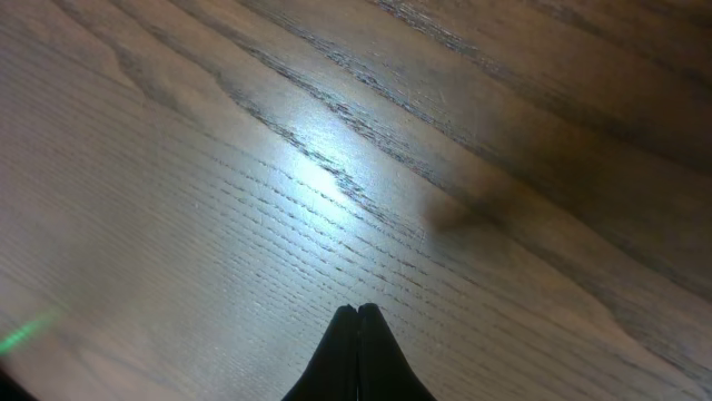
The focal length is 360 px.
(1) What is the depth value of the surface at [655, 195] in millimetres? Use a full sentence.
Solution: The distance between the lens and the surface at [655, 195] is 84 millimetres.
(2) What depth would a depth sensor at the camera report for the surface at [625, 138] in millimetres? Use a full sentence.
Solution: Measured from the camera, the surface at [625, 138] is 81 millimetres away.
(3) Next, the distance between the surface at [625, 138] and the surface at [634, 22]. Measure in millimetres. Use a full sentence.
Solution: From the surface at [625, 138] to the surface at [634, 22] it is 24 millimetres.
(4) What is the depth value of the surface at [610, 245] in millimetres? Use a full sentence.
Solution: Along the camera's viewing axis, the surface at [610, 245] is 92 millimetres out.
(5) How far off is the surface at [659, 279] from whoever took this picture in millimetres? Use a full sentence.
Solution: From where the picture was taken, the surface at [659, 279] is about 91 millimetres away.
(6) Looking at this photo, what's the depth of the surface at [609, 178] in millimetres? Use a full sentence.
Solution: The surface at [609, 178] sits 86 millimetres from the camera.
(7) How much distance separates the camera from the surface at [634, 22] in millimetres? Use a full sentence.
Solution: The distance from the camera to the surface at [634, 22] is 73 millimetres.
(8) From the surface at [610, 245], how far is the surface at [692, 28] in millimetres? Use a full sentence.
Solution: The 3D distance between the surface at [610, 245] and the surface at [692, 28] comes to 50 millimetres.
